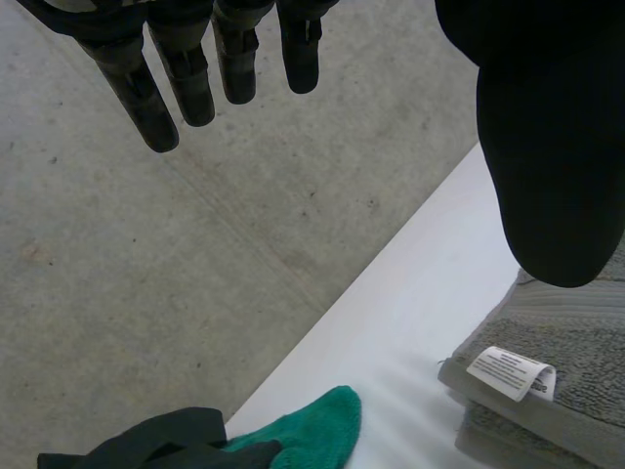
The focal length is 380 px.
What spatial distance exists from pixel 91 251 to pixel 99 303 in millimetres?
82

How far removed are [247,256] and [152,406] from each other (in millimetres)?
282

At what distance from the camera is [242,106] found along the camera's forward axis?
26.66 inches

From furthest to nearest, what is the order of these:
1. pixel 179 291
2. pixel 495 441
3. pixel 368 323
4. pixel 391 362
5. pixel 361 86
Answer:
pixel 361 86, pixel 179 291, pixel 368 323, pixel 391 362, pixel 495 441

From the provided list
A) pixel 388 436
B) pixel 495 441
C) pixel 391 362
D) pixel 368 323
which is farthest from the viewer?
pixel 368 323

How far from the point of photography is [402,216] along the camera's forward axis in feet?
2.465

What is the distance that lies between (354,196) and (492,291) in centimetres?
40.0

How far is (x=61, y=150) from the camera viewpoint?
0.594 metres

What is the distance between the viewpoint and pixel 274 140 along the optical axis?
0.691 metres

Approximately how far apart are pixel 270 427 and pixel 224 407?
0.772 feet

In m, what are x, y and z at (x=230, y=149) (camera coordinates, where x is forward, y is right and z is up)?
(0.668, -0.144, 0.155)

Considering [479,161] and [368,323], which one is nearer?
[368,323]

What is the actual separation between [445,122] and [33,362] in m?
0.843

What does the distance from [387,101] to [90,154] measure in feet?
1.781

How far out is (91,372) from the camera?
58.5cm

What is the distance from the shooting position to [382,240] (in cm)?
73.5

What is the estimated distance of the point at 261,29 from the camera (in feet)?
2.290

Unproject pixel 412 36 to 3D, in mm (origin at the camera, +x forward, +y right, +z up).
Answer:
(786, 205, 416)

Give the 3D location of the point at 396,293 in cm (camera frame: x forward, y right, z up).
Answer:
(51.7, 11.2, -7.5)

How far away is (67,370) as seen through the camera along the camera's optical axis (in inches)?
22.71

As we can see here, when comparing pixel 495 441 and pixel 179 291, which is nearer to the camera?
pixel 495 441

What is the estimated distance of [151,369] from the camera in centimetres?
60.9

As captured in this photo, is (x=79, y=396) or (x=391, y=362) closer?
(x=391, y=362)
